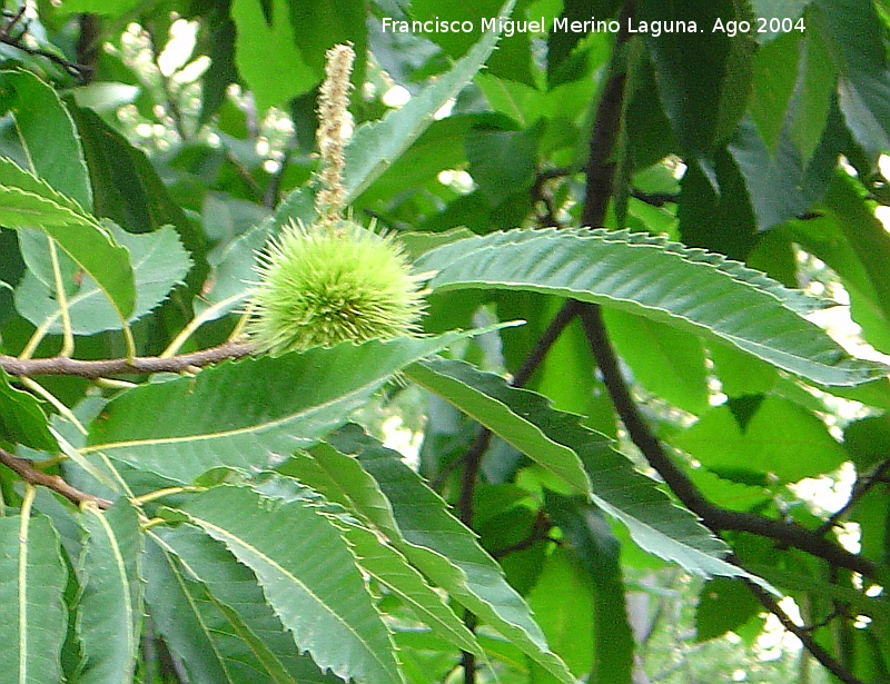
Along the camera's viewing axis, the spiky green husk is 21 in out.
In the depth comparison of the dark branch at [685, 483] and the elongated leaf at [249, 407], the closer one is the elongated leaf.
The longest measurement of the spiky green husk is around 2 in.
